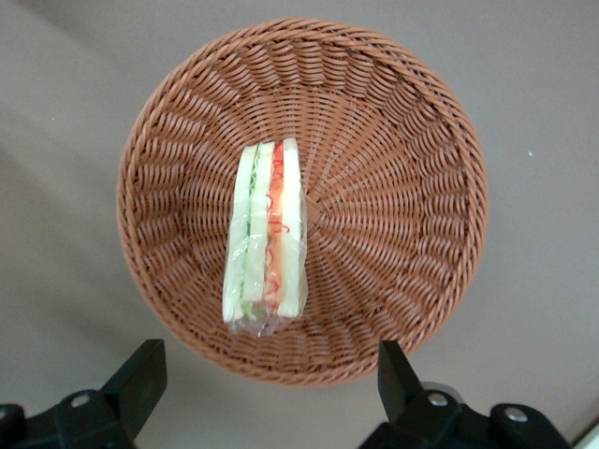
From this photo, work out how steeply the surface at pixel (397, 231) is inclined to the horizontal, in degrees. Approximately 4°.
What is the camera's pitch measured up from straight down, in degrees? Approximately 10°.
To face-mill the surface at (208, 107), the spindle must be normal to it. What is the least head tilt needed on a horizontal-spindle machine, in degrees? Approximately 28°.
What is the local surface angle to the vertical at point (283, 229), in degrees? Approximately 52°.
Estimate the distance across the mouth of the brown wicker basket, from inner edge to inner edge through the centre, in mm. Approximately 274 millimetres.
